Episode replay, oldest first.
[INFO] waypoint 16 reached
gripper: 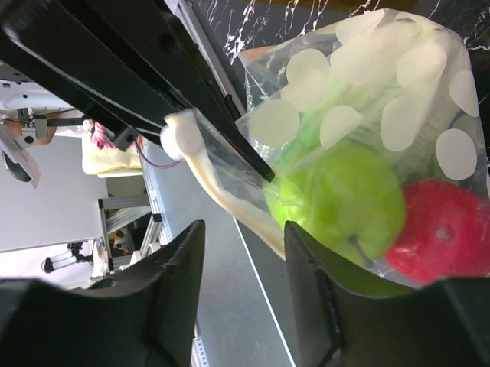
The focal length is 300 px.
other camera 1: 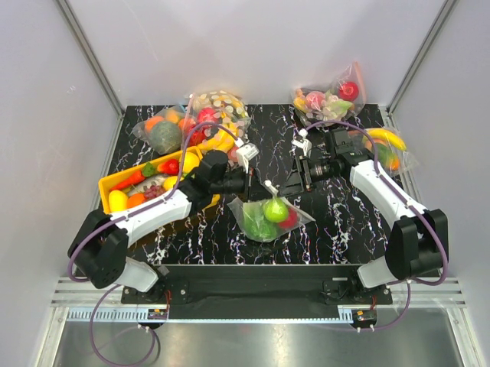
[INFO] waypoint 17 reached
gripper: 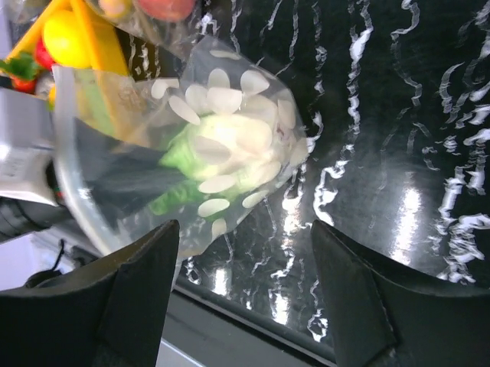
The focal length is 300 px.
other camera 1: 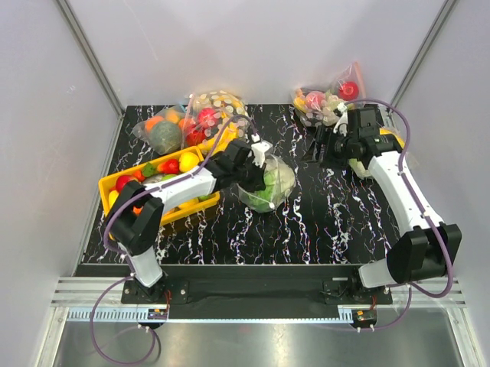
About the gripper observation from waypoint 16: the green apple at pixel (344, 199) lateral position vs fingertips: 2.1 inches right
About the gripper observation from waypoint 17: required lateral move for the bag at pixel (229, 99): Left
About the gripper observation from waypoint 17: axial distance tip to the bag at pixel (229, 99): 5.3 inches
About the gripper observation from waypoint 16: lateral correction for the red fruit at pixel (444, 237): 4.4 inches right
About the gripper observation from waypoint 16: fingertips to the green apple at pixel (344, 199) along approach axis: 0.7 inches
